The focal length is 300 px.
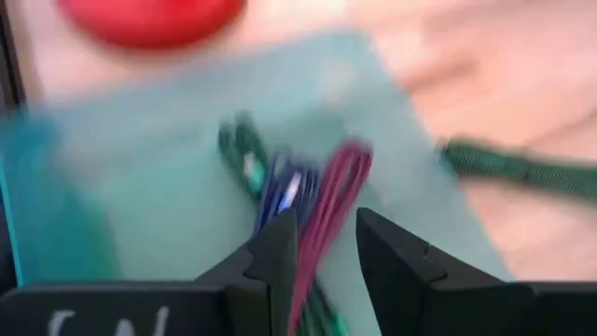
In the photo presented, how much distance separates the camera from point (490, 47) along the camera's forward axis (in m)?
0.26

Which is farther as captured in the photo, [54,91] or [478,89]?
[478,89]

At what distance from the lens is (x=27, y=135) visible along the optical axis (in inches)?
5.77

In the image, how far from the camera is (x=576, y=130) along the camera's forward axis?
239mm

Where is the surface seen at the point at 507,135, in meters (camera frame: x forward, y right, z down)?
(0.233, 0.161, -0.027)

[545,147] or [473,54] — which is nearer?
[545,147]

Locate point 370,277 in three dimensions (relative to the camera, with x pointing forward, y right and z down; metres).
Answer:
(0.090, 0.021, 0.032)

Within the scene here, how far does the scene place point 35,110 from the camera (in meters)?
0.21

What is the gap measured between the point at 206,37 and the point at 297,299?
200 millimetres

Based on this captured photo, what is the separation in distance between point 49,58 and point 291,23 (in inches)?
7.44

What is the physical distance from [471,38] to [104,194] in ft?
1.03

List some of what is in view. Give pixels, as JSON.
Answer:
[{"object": "maroon cable", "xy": [340, 173]}]

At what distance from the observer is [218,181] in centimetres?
20.4

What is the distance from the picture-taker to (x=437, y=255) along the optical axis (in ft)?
0.23

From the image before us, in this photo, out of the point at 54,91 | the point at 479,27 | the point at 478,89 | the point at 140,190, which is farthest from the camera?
the point at 479,27

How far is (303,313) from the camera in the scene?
0.549ft

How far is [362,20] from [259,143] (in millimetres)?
153

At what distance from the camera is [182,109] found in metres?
0.22
